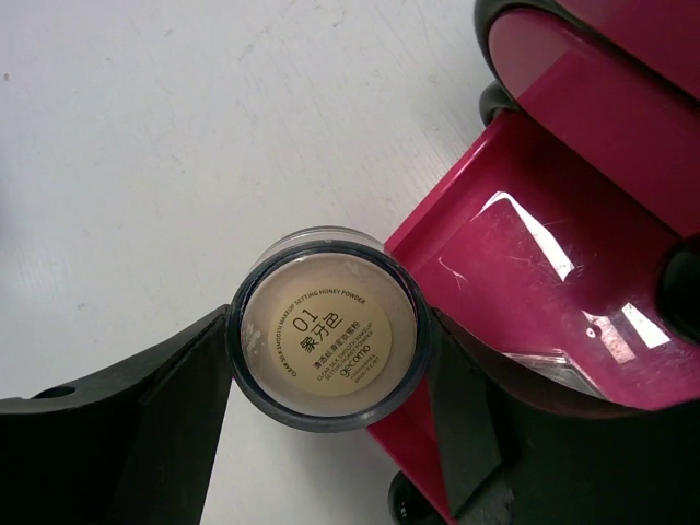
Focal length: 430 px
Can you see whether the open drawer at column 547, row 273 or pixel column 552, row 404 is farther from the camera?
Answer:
the open drawer at column 547, row 273
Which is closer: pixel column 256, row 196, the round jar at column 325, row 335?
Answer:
the round jar at column 325, row 335
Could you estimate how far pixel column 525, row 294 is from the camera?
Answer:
192 mm
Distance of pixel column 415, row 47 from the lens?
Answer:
229 mm
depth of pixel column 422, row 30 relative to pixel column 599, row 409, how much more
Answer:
164 mm
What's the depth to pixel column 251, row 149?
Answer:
255 mm
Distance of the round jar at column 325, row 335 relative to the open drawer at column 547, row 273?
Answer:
117 mm
